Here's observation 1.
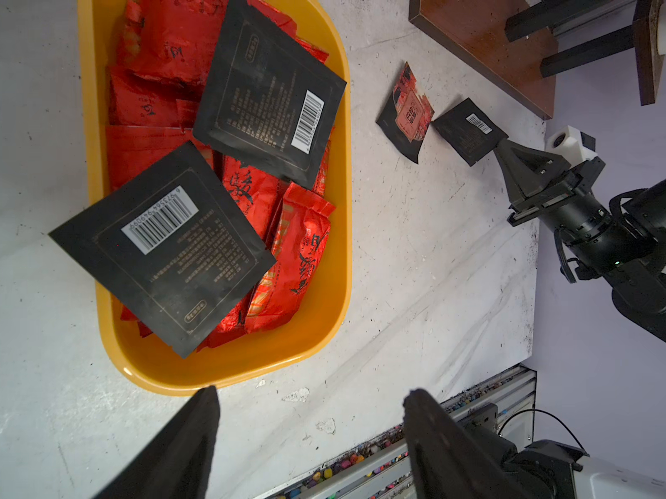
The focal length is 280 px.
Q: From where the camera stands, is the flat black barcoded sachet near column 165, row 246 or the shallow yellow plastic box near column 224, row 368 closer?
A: The flat black barcoded sachet
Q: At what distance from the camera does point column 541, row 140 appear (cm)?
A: Roughly 64.1 cm
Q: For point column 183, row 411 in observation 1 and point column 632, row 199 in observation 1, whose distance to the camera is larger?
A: Point column 632, row 199 in observation 1
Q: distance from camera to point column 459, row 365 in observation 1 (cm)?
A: Roughly 47.4 cm
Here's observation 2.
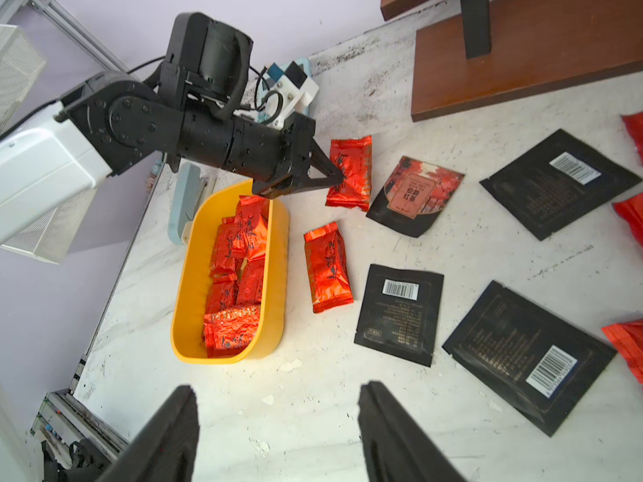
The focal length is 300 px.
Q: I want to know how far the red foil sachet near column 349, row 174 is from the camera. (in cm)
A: Roughly 40.0 cm
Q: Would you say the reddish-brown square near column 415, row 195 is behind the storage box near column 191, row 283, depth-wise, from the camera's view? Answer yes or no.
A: No
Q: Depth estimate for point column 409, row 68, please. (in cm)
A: Roughly 46.2 cm
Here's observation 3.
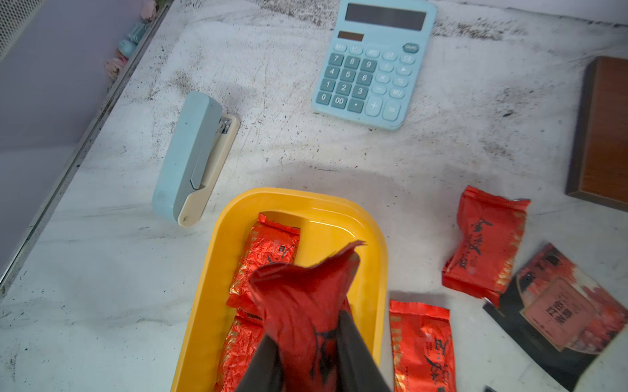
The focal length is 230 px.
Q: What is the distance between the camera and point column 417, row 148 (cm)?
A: Roughly 27.6 cm
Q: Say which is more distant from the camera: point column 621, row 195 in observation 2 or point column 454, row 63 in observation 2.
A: Point column 454, row 63 in observation 2
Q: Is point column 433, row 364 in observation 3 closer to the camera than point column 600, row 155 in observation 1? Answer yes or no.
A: Yes
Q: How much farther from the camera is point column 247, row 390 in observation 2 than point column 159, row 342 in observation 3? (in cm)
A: 11.5 cm
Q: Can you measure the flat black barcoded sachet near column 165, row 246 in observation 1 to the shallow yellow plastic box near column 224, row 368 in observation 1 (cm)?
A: Roughly 8.5 cm
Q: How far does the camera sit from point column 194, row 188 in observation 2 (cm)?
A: Roughly 54.5 cm
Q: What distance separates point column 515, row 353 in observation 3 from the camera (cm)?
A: Roughly 21.7 cm
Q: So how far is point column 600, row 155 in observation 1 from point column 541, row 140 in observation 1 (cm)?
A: Roughly 10.5 cm
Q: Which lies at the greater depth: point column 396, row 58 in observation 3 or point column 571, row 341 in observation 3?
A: Point column 396, row 58 in observation 3
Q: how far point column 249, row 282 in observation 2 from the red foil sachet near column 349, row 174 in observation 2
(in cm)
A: Roughly 19.8 cm
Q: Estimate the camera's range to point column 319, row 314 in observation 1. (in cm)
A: Roughly 23.6 cm
